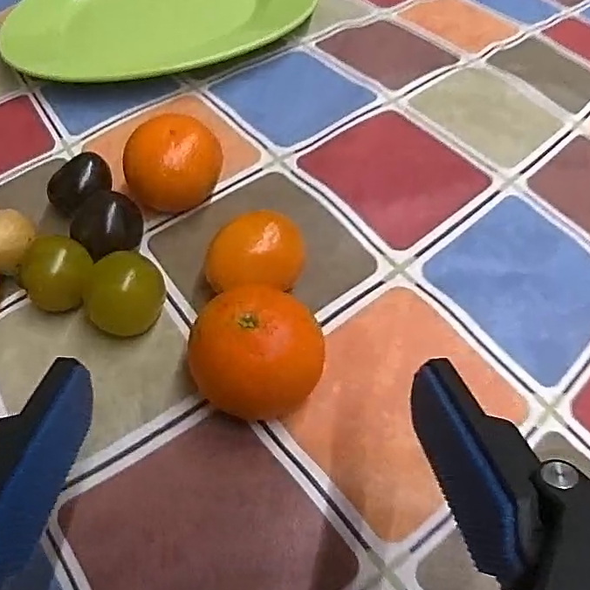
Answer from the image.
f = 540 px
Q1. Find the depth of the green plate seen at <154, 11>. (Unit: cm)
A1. I'd say 35.4 cm.

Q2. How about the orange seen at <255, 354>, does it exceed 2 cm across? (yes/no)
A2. Yes.

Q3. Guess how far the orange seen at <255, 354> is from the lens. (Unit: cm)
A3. It's roughly 14.4 cm from the lens.

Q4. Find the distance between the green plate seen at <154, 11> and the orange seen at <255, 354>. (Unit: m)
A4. About 0.286 m apart.

